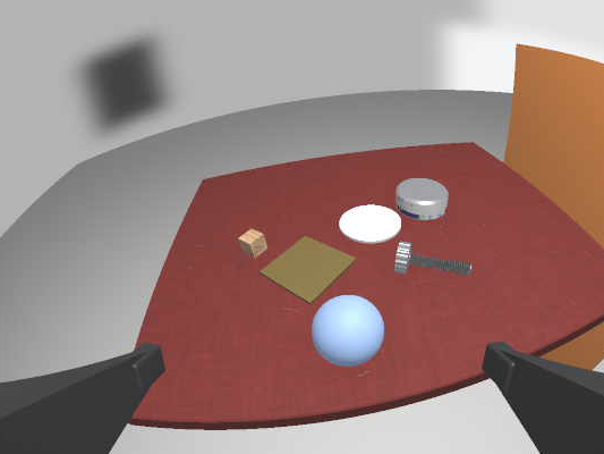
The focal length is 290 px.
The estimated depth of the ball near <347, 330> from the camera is 22cm.
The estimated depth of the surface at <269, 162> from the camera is 235cm.
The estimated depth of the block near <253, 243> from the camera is 40cm.
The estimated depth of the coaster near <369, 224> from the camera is 43cm.
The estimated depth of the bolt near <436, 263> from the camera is 31cm.
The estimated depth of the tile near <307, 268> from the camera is 37cm.
